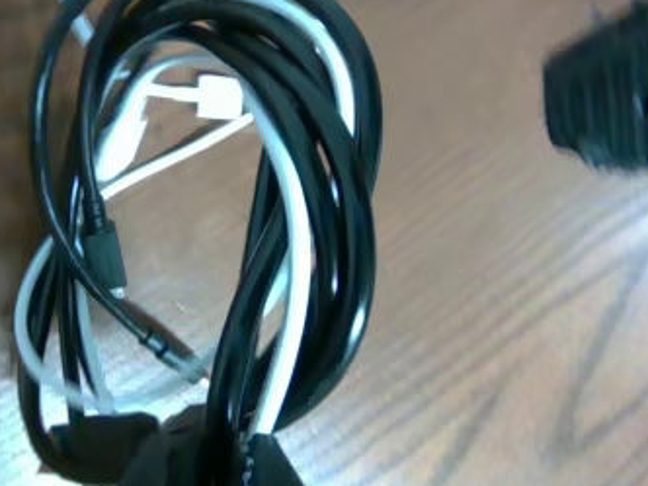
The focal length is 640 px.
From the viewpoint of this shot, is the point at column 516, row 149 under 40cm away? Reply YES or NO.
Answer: YES
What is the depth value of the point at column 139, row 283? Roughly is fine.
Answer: around 20cm
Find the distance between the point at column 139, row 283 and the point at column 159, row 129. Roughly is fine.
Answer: around 5cm
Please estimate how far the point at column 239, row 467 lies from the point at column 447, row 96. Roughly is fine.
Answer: around 22cm
